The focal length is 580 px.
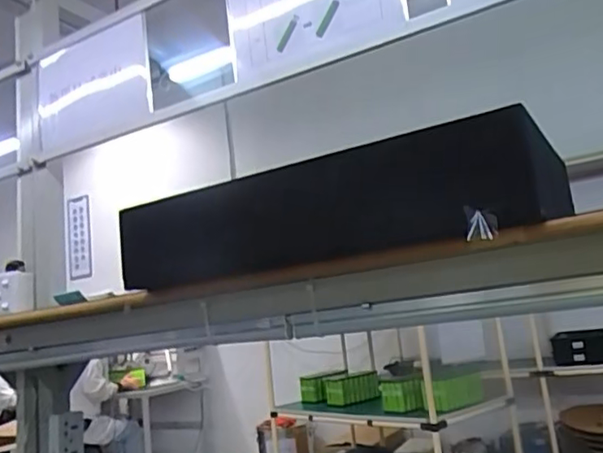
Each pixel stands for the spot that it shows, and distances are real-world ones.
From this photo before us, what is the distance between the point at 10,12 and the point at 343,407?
2.224m

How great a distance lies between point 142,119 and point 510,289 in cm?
76.3

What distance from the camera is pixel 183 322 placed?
0.845 meters

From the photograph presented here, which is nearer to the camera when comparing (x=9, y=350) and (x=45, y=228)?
(x=9, y=350)

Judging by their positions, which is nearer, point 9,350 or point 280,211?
point 280,211

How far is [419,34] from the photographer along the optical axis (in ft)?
2.532

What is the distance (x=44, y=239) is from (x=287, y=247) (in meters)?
0.722

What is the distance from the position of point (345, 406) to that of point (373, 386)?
6.43 inches

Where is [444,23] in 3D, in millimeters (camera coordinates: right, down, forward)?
(188, -266, 743)

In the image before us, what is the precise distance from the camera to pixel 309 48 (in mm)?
872

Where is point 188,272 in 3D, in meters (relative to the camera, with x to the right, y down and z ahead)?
(-0.156, 0.064, 0.818)

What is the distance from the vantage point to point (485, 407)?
2.404 m

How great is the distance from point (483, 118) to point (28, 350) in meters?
0.835

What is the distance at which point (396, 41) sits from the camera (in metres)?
0.797

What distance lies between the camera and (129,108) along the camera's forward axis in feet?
3.681

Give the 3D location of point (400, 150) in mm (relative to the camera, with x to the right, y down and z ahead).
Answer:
(107, -83, 622)

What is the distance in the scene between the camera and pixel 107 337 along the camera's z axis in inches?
36.48

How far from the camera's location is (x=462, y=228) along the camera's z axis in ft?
1.953

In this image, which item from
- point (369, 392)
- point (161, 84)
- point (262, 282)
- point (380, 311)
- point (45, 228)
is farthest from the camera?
point (369, 392)

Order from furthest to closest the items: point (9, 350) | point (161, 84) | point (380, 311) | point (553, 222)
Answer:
point (161, 84), point (9, 350), point (380, 311), point (553, 222)

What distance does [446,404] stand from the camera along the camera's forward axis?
7.899ft

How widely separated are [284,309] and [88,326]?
1.186 ft

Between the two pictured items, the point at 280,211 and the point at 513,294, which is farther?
the point at 280,211
